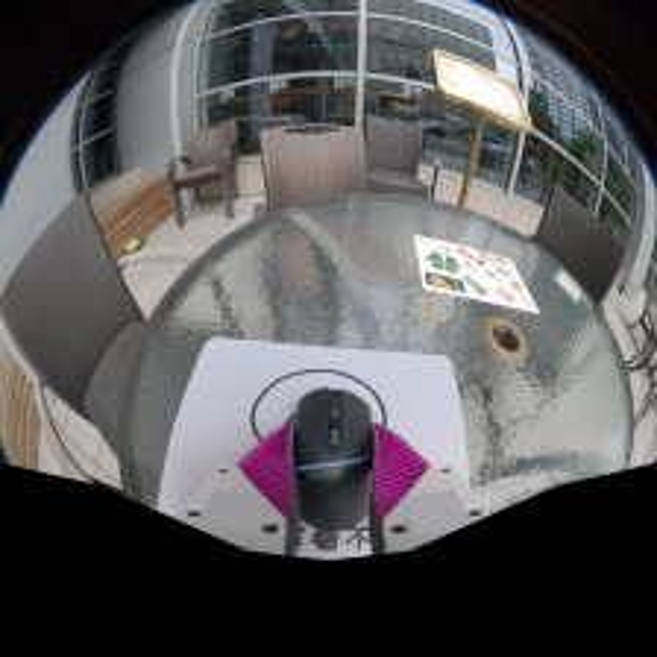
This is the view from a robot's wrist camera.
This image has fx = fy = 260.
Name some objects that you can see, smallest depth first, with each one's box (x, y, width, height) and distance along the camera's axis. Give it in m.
1. white mouse pad: [158, 337, 311, 179], 0.231 m
2. sticker sheet: [414, 235, 126, 79], 0.364 m
3. gray wicker chair: [261, 123, 106, 88], 0.977 m
4. gray wicker chair: [367, 114, 73, 83], 1.808 m
5. gray wicker chair: [167, 120, 71, 106], 1.955 m

